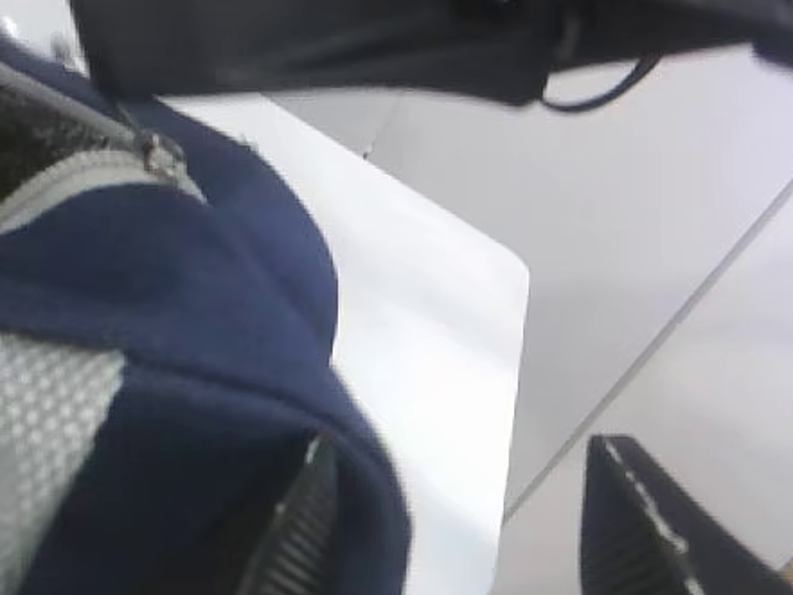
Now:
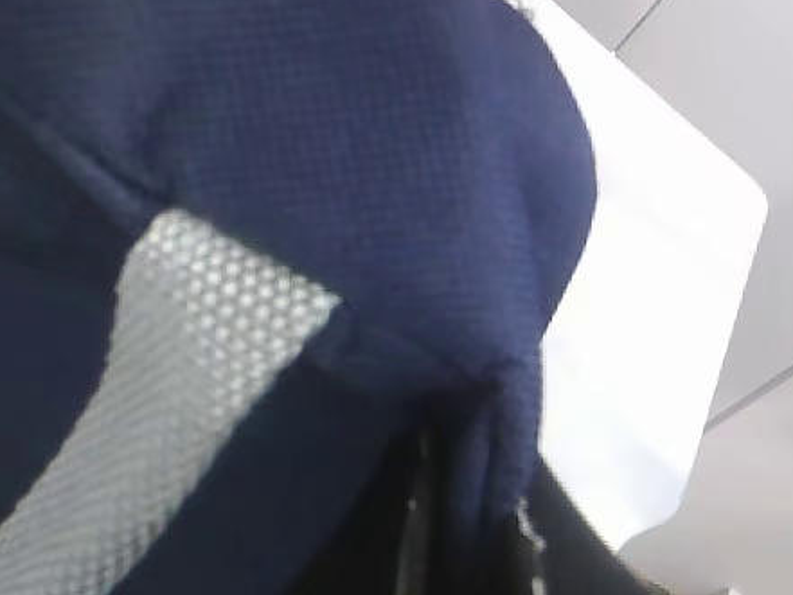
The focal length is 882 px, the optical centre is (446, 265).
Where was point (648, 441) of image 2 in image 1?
[454, 520]
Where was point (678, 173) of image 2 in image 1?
[440, 258]
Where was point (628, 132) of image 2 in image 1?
[386, 228]
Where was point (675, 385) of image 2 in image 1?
[471, 459]
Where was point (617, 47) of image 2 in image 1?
[365, 151]
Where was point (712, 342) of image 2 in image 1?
[499, 410]
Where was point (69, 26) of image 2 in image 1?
out of view
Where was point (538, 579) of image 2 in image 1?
on the gripper
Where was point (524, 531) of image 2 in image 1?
on the gripper
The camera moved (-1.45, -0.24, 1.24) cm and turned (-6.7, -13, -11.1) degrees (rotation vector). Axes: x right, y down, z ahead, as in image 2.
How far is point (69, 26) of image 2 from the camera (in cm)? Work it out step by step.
In image 1: out of view, so can't triangulate
Estimated depth ≈ 9.5 cm
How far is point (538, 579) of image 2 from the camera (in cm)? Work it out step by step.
In image 1: it moves with the camera, so can't triangulate
Estimated depth ≈ 8.2 cm
